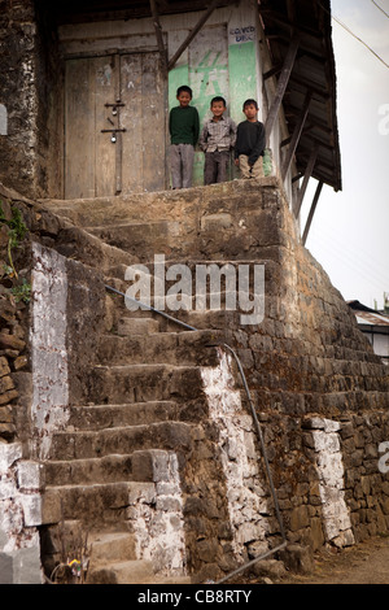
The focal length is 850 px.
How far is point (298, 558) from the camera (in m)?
6.90
